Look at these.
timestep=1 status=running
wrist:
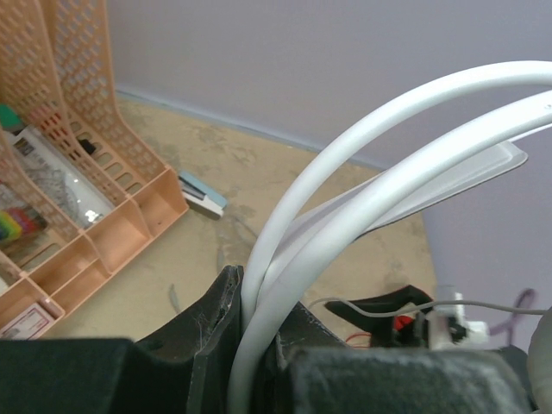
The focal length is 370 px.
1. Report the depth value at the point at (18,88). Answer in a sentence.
The point at (18,88) sits 50.8 cm from the camera.
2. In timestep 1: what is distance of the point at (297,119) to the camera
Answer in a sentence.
The estimated depth of the point at (297,119) from the camera is 81.4 cm.
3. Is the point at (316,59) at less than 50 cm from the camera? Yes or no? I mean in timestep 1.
No
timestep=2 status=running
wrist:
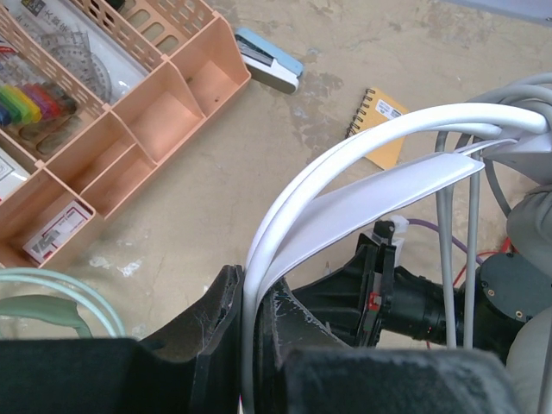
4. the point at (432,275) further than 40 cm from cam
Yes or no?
Yes
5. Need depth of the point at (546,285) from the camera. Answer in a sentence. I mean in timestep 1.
The range from the camera to the point at (546,285) is 72.8 cm.
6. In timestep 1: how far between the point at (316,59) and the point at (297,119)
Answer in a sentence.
Taking depth into account, the point at (316,59) and the point at (297,119) are 16.4 cm apart.
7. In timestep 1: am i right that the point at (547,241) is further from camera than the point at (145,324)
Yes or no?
Yes
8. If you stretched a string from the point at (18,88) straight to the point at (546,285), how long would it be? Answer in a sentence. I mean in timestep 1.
The point at (18,88) and the point at (546,285) sit about 97.5 cm from each other.
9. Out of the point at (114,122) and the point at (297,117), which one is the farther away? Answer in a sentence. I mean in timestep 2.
Comparing the point at (297,117) and the point at (114,122), the more distant object is the point at (297,117).
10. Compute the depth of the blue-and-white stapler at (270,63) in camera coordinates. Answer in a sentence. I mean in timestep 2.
The distance from the camera to the blue-and-white stapler at (270,63) is 49.0 cm.
